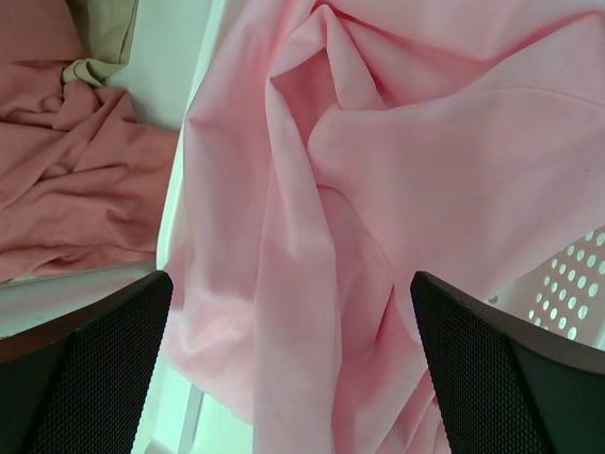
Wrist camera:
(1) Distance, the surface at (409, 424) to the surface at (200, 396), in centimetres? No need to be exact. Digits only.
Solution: 21
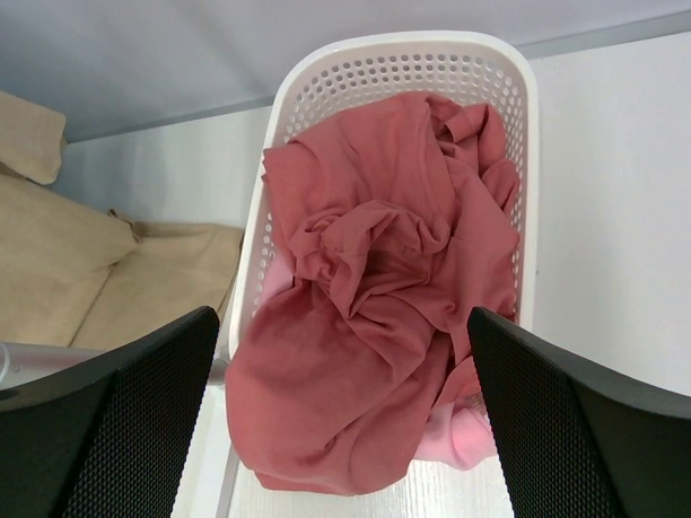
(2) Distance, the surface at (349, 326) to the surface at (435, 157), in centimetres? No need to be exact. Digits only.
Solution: 17
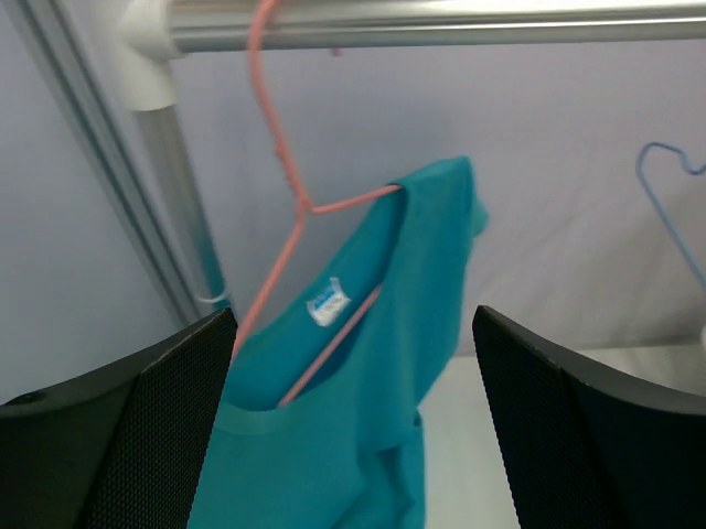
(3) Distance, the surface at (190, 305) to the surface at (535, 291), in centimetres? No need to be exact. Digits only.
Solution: 49
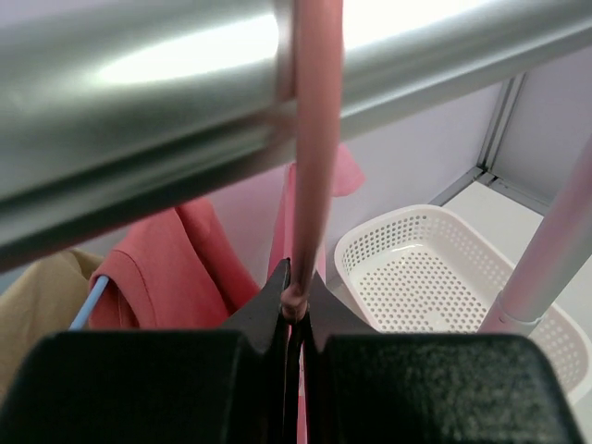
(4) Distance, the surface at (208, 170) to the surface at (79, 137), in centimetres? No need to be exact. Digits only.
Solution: 2
